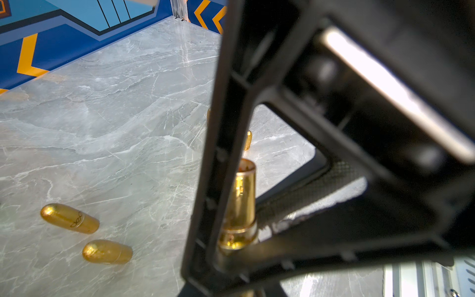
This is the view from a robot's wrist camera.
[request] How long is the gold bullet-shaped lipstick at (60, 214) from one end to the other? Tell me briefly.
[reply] 0.069 meters.
